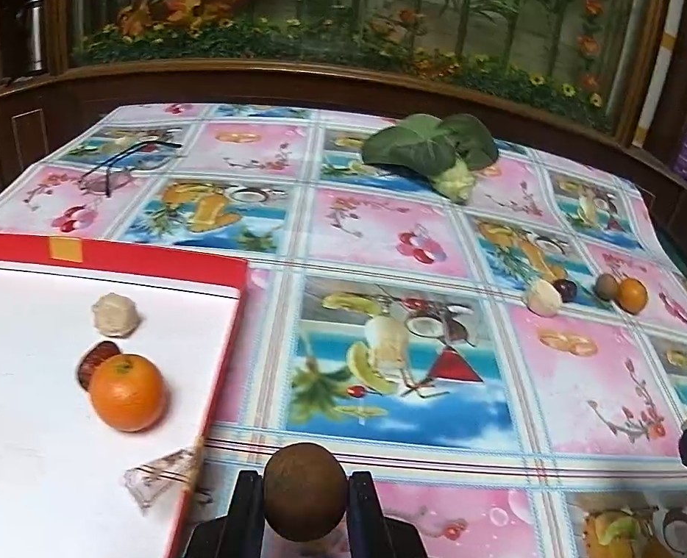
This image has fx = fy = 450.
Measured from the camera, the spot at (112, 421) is 6.5 inches away.
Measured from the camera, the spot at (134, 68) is 43.3 inches away.
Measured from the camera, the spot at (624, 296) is 13.3 inches away.
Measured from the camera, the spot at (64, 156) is 16.5 inches away.
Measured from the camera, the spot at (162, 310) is 9.6 inches away.
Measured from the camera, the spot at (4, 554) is 4.4 inches away.
